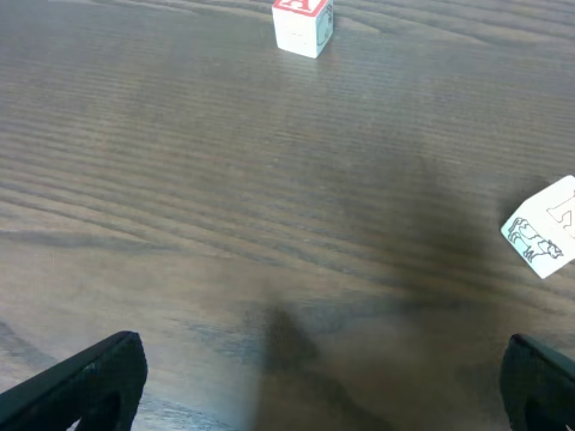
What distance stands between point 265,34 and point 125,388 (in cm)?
25.0

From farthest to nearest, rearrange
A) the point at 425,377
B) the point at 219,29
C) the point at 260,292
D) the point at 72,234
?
the point at 219,29
the point at 72,234
the point at 260,292
the point at 425,377

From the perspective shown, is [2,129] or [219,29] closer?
[2,129]

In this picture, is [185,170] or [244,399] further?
[185,170]

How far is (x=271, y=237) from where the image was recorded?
201 mm

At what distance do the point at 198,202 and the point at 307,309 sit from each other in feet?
0.273

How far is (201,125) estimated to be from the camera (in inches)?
9.45

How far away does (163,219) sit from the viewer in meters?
0.212

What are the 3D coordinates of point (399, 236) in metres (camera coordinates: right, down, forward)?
(0.057, 0.011, 0.194)

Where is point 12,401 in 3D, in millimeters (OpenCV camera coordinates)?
(-43, 30, 65)

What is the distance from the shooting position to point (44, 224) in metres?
0.217

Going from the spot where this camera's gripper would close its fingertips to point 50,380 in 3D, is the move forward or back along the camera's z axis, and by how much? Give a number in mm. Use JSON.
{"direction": "back", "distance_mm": 24}

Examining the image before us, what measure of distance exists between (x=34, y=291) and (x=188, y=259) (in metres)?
0.076

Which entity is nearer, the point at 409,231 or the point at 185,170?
the point at 409,231

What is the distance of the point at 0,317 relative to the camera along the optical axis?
195mm

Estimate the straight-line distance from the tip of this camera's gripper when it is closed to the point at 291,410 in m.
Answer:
0.083

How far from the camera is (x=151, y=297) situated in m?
0.192

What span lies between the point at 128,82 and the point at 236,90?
7.3 cm

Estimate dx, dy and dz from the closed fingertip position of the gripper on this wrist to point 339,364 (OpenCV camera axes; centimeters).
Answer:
(1.6, 3.2, 7.4)

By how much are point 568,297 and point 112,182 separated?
0.243m

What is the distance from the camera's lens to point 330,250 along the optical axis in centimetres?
19.4

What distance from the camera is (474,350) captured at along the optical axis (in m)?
0.165

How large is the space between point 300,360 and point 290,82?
0.170m

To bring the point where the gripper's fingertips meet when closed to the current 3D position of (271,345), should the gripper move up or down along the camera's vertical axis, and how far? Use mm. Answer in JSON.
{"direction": "down", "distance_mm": 25}

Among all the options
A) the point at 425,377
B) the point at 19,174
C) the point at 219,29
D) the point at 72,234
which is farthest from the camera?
the point at 219,29

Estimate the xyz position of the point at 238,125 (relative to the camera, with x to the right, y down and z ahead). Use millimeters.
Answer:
(-29, -55, 238)

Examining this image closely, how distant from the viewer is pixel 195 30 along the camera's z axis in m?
0.283
